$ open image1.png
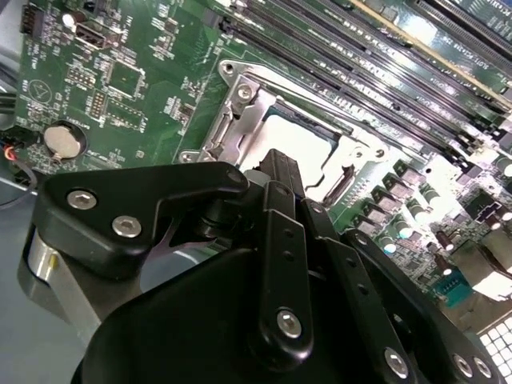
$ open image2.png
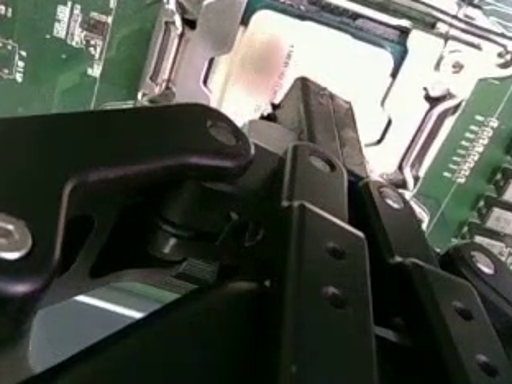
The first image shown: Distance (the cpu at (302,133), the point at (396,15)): 7 centimeters
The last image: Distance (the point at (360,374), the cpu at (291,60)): 11 centimeters
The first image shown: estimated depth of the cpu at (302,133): 17 centimeters
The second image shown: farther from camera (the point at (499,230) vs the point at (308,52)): The point at (499,230)
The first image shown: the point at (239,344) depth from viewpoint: 6 centimeters
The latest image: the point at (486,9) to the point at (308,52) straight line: 5 centimeters
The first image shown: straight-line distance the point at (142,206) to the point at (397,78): 14 centimeters
